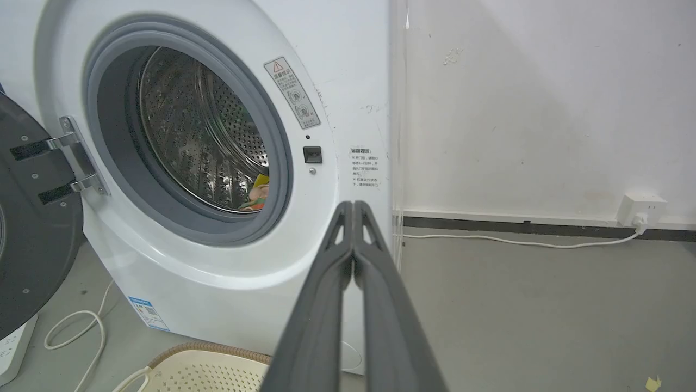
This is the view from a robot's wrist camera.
(1) Please report the distance between the lens and the spot at pixel column 293, row 49. Answer in cm. Digits only.
Solution: 26
(2) Calculate the distance from the spot at pixel column 163, row 53 to the spot at pixel column 194, row 318. Answer in cm. Digits only.
Solution: 52
(3) I need to know if the spot at pixel column 540, row 150 is closer than 40 centimetres to the camera. Return a boolean.
Solution: false
(4) Report the depth value at the spot at pixel column 163, row 53. Answer in cm. Digits only.
Solution: 40
(5) How far off is the spot at pixel column 97, row 97 from whoever took this picture (cm)? Digits only.
Solution: 37
